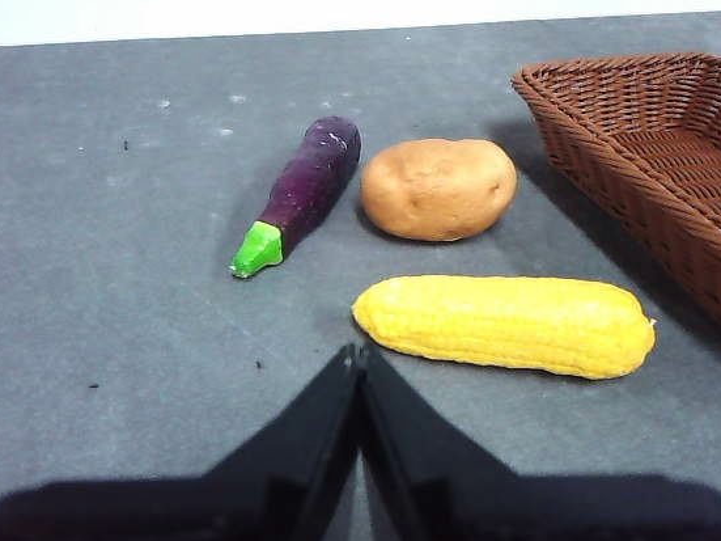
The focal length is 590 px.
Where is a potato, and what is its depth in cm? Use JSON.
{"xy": [431, 189], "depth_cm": 33.3}
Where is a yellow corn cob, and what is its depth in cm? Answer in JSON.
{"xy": [588, 329], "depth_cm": 25.4}
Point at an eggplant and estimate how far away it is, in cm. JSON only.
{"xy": [312, 182], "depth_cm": 36.1}
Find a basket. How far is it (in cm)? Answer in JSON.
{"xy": [657, 135], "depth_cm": 47.7}
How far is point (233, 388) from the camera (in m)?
0.267
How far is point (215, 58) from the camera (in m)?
0.630
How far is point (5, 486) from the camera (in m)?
0.225
